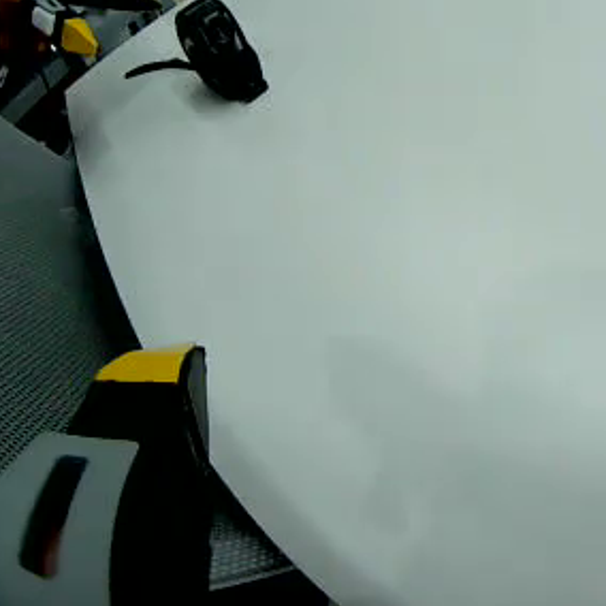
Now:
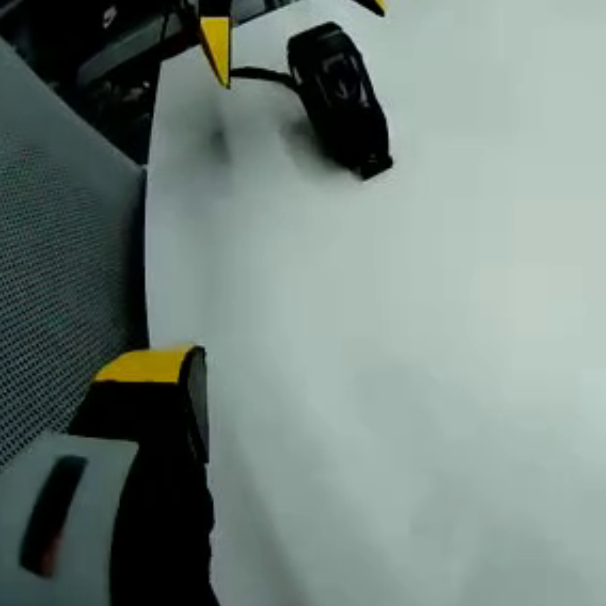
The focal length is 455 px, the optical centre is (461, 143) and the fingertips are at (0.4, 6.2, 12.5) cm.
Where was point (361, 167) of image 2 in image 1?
[245, 94]
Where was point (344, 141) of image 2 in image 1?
[230, 77]
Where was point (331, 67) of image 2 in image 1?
[211, 21]
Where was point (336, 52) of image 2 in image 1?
[212, 11]
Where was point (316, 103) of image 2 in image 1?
[203, 52]
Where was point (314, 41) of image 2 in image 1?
[195, 9]
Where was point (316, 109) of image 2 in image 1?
[204, 60]
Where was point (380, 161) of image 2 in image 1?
[258, 85]
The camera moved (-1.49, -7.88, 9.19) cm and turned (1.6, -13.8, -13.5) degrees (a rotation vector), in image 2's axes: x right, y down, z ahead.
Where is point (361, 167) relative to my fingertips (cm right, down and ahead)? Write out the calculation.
Same point in image 1: (245, 94)
Lens distortion: too large to triangulate
Depth ≈ 29.9 cm
Right of the camera = (x - centre x) × depth / focal length = (361 - 461) × 29.9 / 455 = -6.6 cm
Down from the camera = (y - centre y) × depth / focal length = (167 - 143) × 29.9 / 455 = 1.6 cm
From the fingertips = (right, down, depth) - fingertips = (-6.6, 1.6, 29.9) - (0.4, 6.2, 12.5) = (-7.0, -4.6, 17.4) cm
Would closing now pinch that exact spot? no
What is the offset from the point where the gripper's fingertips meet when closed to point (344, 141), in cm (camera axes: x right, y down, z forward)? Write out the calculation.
Same point in image 1: (230, 77)
Lens distortion: too large to triangulate
Depth ≈ 29.5 cm
Right of the camera ≈ -7.8 cm
Down from the camera ≈ -0.1 cm
From the fingertips = (right, down, depth) - fingertips = (-7.8, -0.1, 29.5) - (0.4, 6.2, 12.5) = (-8.2, -6.3, 17.0) cm
Would closing now pinch that exact spot? no
